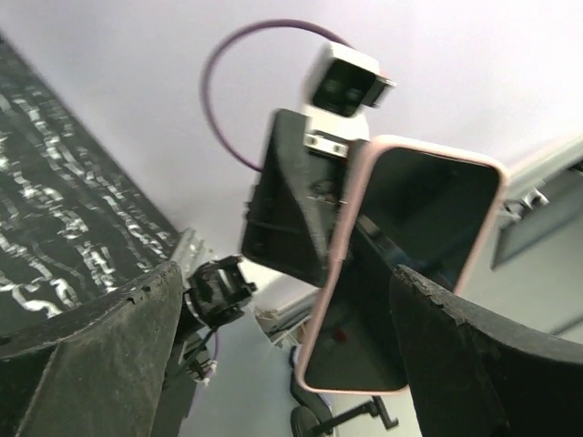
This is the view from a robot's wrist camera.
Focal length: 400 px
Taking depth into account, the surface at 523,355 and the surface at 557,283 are 342cm apart.
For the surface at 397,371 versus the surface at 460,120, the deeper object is the surface at 460,120.
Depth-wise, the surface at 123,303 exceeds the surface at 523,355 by 3cm.
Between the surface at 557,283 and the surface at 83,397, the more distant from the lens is the surface at 557,283.
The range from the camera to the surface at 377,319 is 21cm.
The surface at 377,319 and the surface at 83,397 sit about 16cm from each other.
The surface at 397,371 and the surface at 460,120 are 68cm apart.
